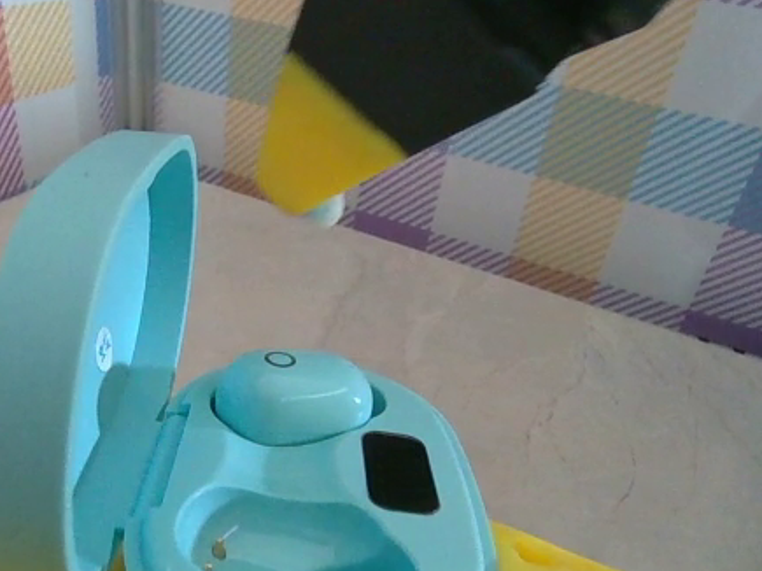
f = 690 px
Assuming they are the same real size, which would fill less of this camera's frame, the earbud @ column 279, row 398 or the lid?
1: the lid
2: the earbud
2: the earbud

Which statement about distance from the camera is false: the lid is nearer or the earbud @ column 279, row 398 is nearer?
1: the lid is nearer
2: the earbud is nearer
2: the earbud is nearer

After swapping the lid with the earbud @ column 279, row 398, is the lid on the left or right side of the earbud @ column 279, row 398, as seen by the camera?
1: left
2: right
2: right

To put a marker next to the lid on the side nearest the earbud @ column 279, row 398, should it go on the left or right of the lid in the photo?
1: left
2: right
2: right

